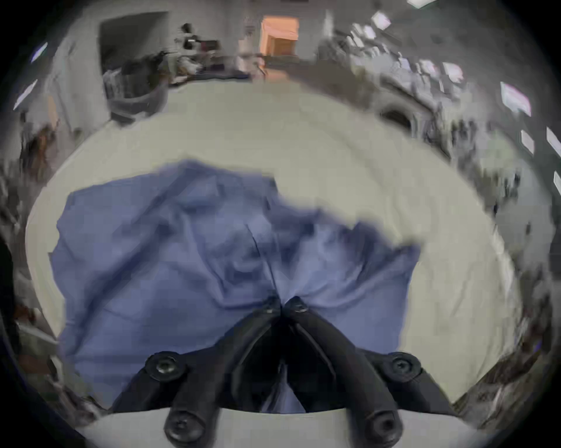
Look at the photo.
depth from camera for the spot at pixel (412, 188)
(A) 0.18 m (B) 0.33 m
B

Quick one: depth of the spot at pixel (356, 122)?
(A) 0.08 m (B) 0.51 m (C) 0.15 m (D) 0.27 m
B

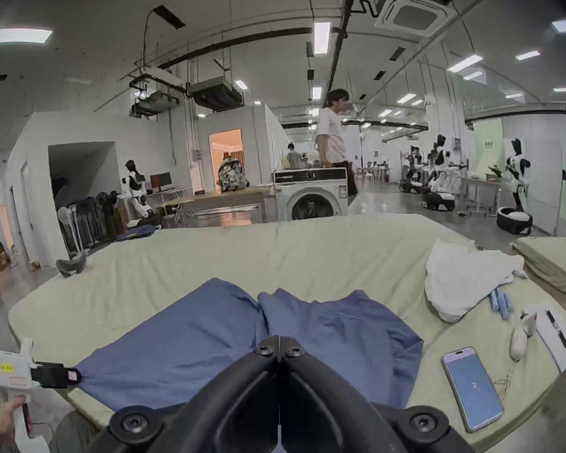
depth from camera for the spot at pixel (163, 201)
(A) 11.27 m (B) 5.13 m
B

Quick one: depth of the spot at pixel (424, 388)?
(A) 0.57 m (B) 0.20 m (C) 0.11 m (D) 0.33 m
B

